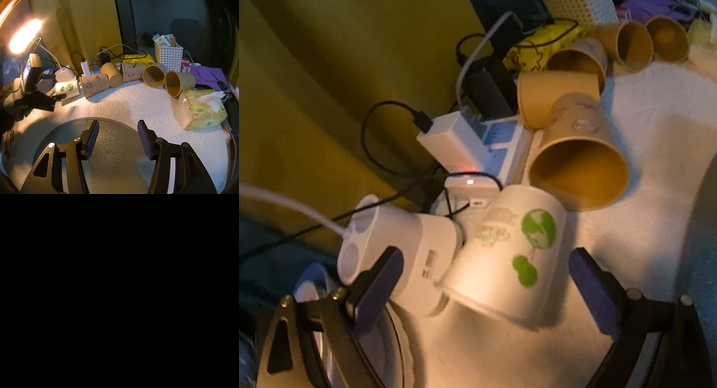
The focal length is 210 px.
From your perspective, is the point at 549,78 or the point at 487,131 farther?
the point at 487,131

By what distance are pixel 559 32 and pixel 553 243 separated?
0.283 m

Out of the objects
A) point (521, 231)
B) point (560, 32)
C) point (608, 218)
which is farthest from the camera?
point (560, 32)

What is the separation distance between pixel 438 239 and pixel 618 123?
217mm

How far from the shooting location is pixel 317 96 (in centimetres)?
12.8

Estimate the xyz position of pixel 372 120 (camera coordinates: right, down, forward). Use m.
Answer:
(-0.097, -0.068, 0.170)

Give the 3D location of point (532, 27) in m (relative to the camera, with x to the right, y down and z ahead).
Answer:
(0.104, -0.324, 0.307)

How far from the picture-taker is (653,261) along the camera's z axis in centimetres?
10.3

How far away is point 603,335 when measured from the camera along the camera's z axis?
9.7 cm

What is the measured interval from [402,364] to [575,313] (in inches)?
5.74

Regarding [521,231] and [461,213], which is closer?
[521,231]

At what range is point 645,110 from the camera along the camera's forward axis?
159 mm

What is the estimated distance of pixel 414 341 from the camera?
162 millimetres

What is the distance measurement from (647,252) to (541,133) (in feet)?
0.518

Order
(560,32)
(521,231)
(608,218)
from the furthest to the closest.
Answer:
(560,32), (608,218), (521,231)

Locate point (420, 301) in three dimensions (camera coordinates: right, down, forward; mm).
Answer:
(-54, 100, 174)

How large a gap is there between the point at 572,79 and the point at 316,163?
241mm

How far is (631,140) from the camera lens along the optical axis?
15.7cm

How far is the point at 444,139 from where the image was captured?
171 mm

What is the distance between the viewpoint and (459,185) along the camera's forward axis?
0.208 meters

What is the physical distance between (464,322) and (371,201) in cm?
13.5

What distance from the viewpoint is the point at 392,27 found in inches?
5.49
